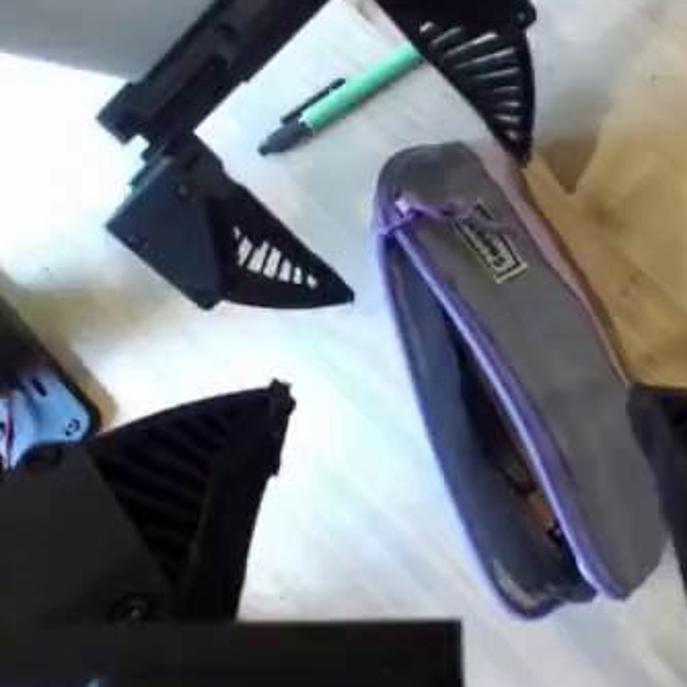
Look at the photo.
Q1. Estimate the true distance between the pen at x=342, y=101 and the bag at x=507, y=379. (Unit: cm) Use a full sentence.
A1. In the real scene, the pen at x=342, y=101 and the bag at x=507, y=379 are separated by 20.2 centimeters, point to point.

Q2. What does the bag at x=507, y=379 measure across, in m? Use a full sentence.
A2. In reality, the bag at x=507, y=379 is 0.088 meters wide.

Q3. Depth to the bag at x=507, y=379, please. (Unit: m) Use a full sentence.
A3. In camera coordinates, the bag at x=507, y=379 has a depth of 0.300 meters.

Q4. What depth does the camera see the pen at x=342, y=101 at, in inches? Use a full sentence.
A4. The camera is separated from the pen at x=342, y=101 by 16.2 inches.

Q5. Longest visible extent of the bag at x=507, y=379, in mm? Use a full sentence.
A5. Based on the photo, the length of the bag at x=507, y=379 is estimated at 220 millimeters.

